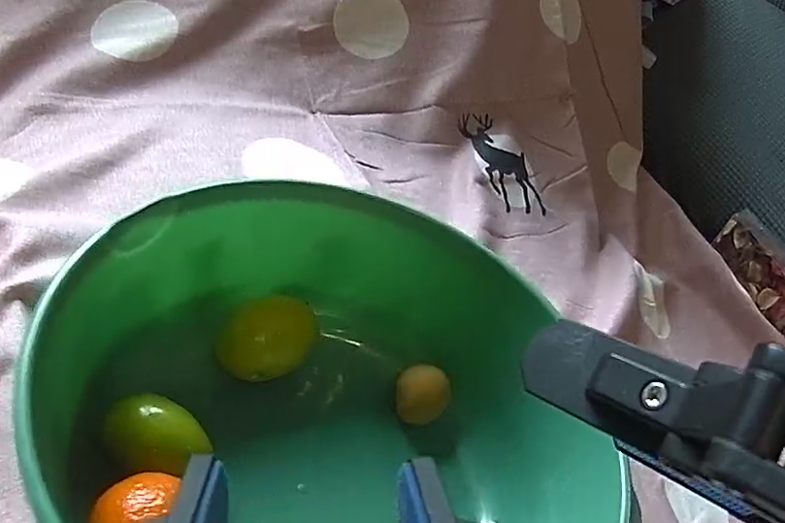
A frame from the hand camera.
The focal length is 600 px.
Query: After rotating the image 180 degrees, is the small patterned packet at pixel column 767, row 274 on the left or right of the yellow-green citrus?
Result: left
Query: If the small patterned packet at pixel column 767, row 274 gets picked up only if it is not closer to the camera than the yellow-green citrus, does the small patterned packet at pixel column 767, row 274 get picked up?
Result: yes
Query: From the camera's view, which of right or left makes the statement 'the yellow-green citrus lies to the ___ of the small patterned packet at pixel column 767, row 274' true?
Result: left
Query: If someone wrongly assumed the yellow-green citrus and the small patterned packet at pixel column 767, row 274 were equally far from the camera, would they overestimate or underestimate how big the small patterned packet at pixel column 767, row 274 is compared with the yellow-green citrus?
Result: underestimate
